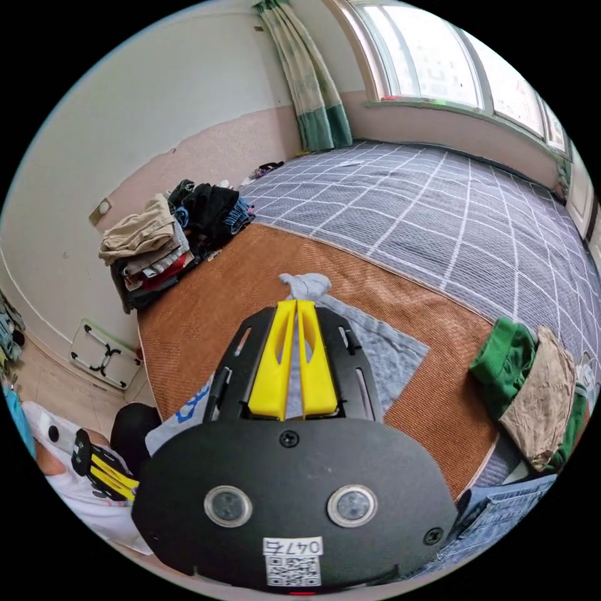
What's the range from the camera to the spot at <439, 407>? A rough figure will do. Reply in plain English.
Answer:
As far as I can tell, the spot at <439, 407> is 22 cm from the camera.
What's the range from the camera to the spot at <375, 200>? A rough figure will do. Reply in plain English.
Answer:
As far as I can tell, the spot at <375, 200> is 59 cm from the camera.
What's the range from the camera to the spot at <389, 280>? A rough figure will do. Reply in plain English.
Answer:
As far as I can tell, the spot at <389, 280> is 39 cm from the camera.
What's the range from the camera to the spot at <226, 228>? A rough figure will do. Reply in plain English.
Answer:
As far as I can tell, the spot at <226, 228> is 66 cm from the camera.
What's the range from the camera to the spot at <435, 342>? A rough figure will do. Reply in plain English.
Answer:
As far as I can tell, the spot at <435, 342> is 28 cm from the camera.
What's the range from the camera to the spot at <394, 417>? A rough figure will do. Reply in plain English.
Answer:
As far as I can tell, the spot at <394, 417> is 24 cm from the camera.
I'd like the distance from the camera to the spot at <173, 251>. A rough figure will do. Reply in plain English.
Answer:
The camera sees the spot at <173, 251> at a depth of 53 cm.
